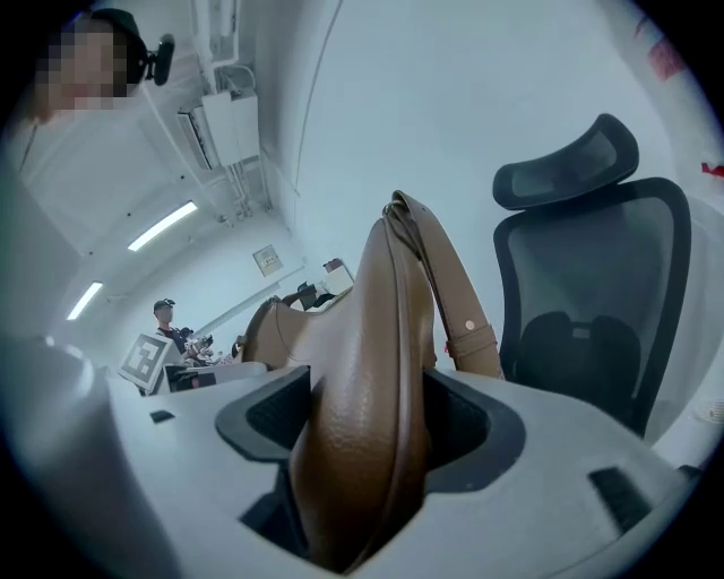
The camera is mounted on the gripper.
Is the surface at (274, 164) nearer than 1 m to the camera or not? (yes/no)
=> no
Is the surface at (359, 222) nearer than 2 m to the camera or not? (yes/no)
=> yes
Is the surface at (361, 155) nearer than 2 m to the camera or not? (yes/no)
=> yes
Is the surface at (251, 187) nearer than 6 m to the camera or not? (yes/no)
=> yes
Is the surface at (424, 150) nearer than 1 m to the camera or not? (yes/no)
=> yes
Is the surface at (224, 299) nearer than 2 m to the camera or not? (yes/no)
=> no
